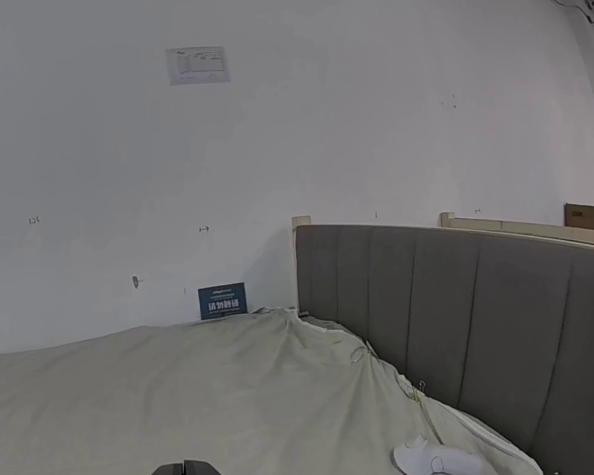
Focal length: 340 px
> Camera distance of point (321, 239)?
104.1 centimeters.
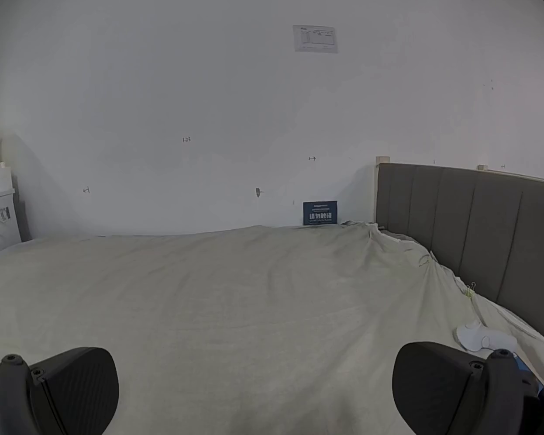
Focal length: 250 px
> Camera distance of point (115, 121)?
107.2 centimeters.
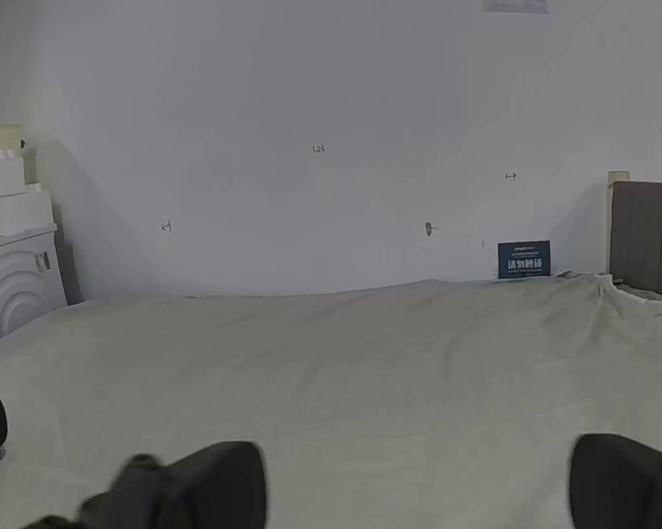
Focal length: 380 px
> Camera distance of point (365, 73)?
111.7 centimeters.
